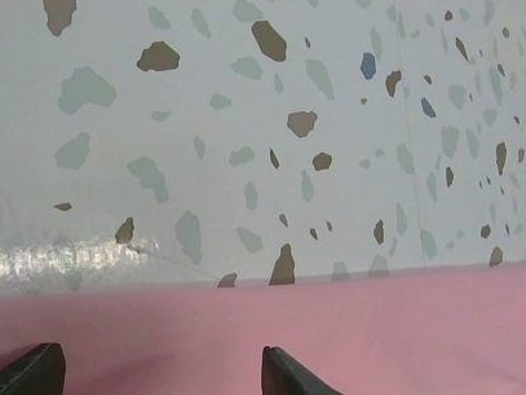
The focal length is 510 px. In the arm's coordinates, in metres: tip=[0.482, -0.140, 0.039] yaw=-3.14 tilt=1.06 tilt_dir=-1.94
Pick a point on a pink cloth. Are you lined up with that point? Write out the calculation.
Pink cloth: at (474, 359)
Going straight down, the gripper lands at: (126, 353)
Gap right in the picture ≈ 0.223 m
Gap up in the picture ≈ -0.009 m
Picture right, in the arm's axes = (cos(yaw), sin(yaw)) = (cos(-3.14), sin(-3.14)) = (-1.000, -0.002)
Picture up, in the arm's axes = (-sin(yaw), cos(yaw)) = (0.002, -1.000)
Move = gap right * picture right + gap up * picture up = 0.223 * (-1.000, -0.002) + (-0.009) * (0.002, -1.000) = (-0.223, 0.009) m
Target = tip + move = (0.482, -0.140) + (-0.223, 0.009) = (0.259, -0.131) m
Length of the move = sqrt((-0.223)^2 + 0.009^2) = 0.223 m
Lined up (within 0.02 m)? 0.223 >= 0.02, so no
